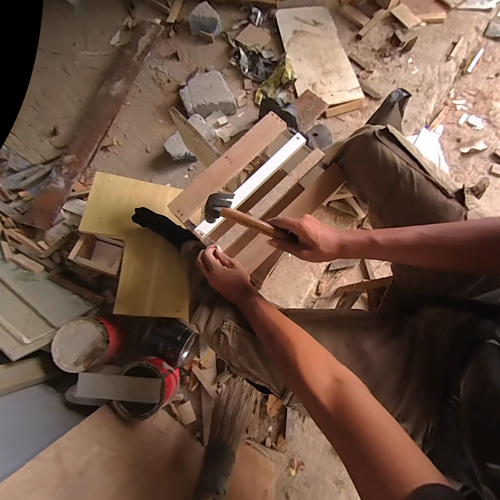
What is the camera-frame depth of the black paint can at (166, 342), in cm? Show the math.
Edges: (144, 333), (190, 360)
True size across the line of sight ≈ 17.3 cm
Size in the image = √((190 - 144)² + (360 - 333)²) = 53 px
Focal length ≈ 250 px
Depth = focal length × true size / size in the image = 250 × 17.3 / 53 = 81.6 cm
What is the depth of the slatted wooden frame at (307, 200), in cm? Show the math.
Edges: (276, 116), (185, 226)
True size across the line of sight ≈ 33.0 cm
Size in the image = √((276 - 185)² + (226 - 116)²) = 143 px
Depth = focal length × true size / size in the image = 250 × 33.0 / 143 = 57.7 cm
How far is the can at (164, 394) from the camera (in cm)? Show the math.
Edges: (110, 401), (171, 400)
True size across the line of sight ≈ 18.8 cm
Size in the image = √((171 - 110)² + (401 - 400)²) = 61 px
Depth = focal length × true size / size in the image = 250 × 18.8 / 61 = 77.0 cm
